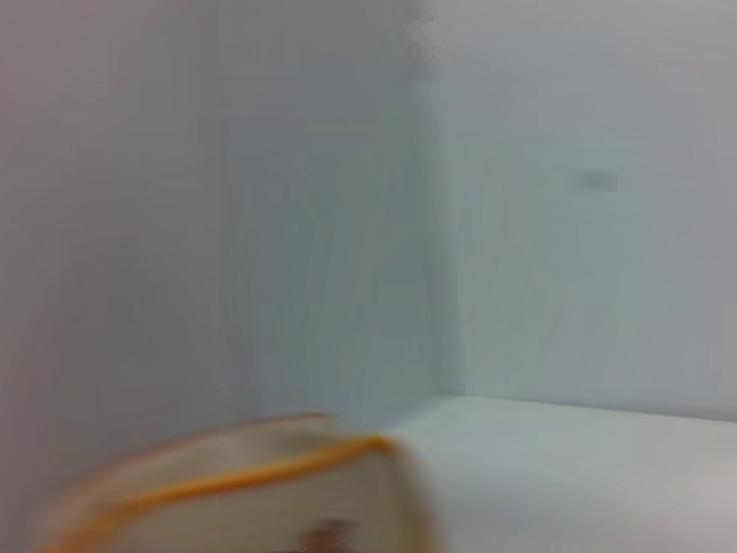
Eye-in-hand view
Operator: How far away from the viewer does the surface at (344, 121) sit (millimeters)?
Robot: ~779 mm.
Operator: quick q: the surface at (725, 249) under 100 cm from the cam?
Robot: Yep.
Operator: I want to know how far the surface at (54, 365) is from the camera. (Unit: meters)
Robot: ~0.479 m.
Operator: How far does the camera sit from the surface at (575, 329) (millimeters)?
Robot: ~908 mm.
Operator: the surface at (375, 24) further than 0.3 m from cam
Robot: Yep.
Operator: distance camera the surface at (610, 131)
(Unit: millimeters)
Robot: ~870 mm.
